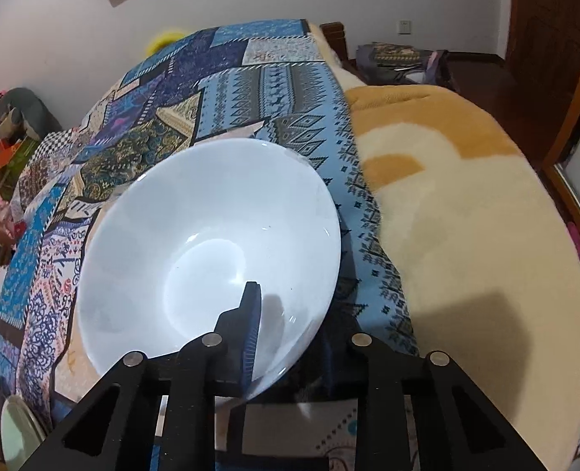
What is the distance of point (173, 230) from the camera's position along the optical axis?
15.8cm

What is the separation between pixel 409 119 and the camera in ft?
0.393

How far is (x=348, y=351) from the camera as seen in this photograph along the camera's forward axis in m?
0.075

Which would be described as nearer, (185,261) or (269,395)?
(269,395)

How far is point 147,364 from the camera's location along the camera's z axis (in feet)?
0.206

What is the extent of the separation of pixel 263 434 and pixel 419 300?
87 mm

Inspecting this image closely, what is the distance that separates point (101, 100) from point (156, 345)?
73.0 cm

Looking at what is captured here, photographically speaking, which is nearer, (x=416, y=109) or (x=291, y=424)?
(x=291, y=424)

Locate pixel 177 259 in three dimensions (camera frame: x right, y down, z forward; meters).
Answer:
(-0.074, 0.016, 0.158)

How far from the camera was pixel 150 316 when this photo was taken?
5.32 inches

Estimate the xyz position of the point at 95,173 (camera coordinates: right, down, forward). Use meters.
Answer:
(-0.261, -0.083, 0.269)

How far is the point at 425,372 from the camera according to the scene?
63mm

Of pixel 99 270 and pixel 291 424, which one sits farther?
pixel 99 270

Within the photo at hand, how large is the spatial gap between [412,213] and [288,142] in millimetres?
95

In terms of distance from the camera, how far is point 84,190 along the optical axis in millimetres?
244

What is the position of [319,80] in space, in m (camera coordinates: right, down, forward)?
(0.036, -0.185, 0.268)

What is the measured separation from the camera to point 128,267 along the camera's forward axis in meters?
0.140

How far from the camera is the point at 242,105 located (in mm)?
273

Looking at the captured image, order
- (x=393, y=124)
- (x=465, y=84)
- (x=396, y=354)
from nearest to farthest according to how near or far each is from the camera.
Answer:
(x=396, y=354) → (x=393, y=124) → (x=465, y=84)

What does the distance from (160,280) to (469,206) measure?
17.6 centimetres

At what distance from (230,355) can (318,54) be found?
0.427 meters

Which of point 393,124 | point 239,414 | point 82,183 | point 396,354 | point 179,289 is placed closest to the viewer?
point 396,354

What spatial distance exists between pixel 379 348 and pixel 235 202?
4.48 inches
